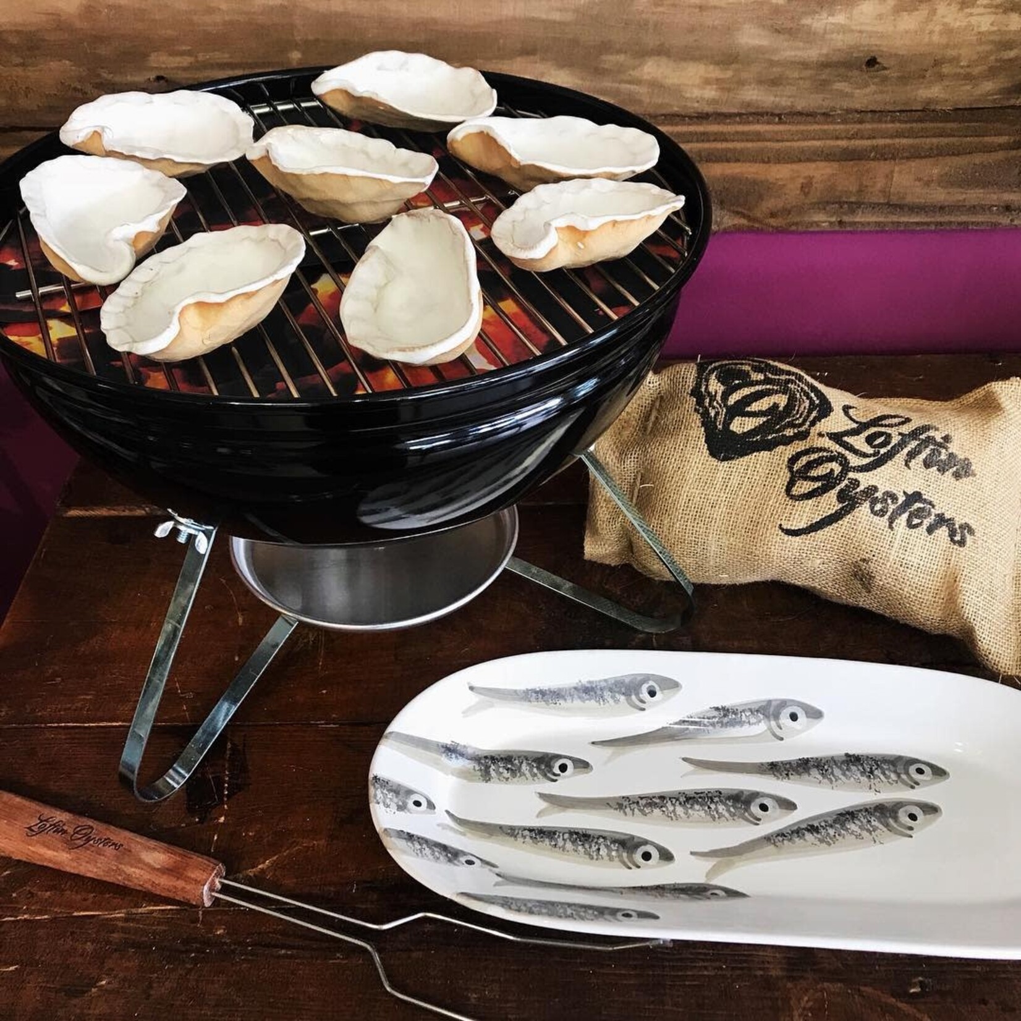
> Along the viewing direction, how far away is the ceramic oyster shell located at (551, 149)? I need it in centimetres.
73.7
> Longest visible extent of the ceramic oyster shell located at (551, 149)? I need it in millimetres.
110
